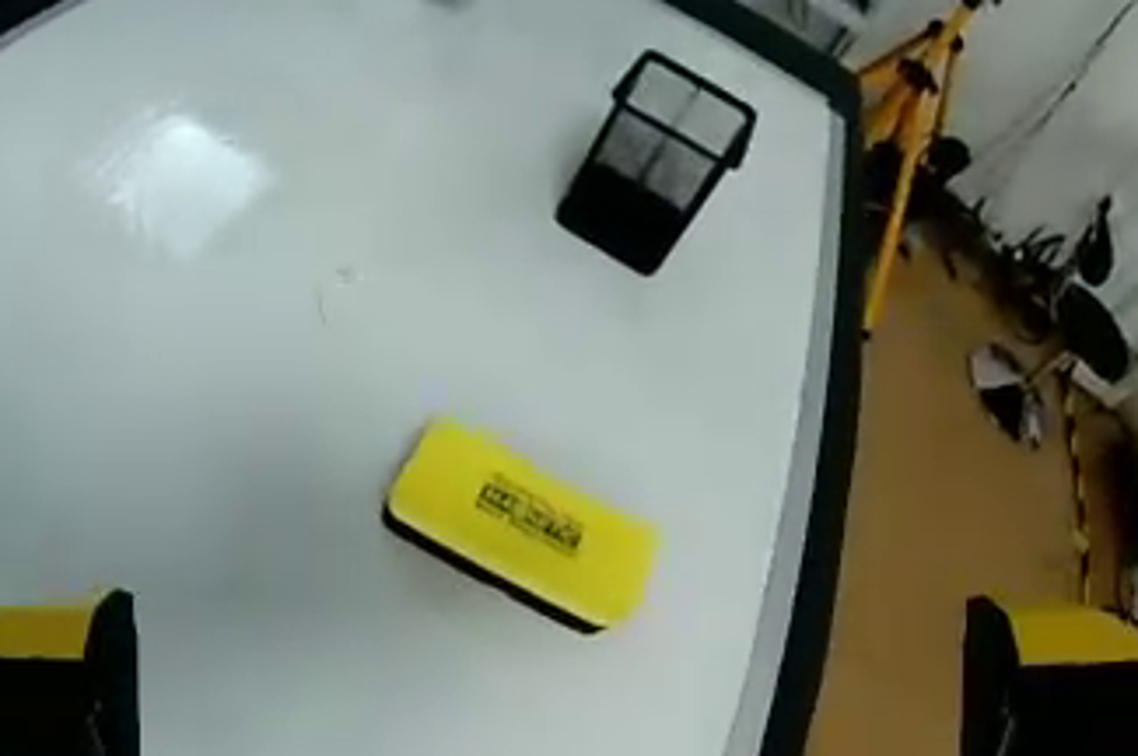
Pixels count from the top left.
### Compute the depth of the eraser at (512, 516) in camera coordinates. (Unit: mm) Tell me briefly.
292 mm.

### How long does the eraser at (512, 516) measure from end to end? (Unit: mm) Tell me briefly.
Approximately 115 mm.

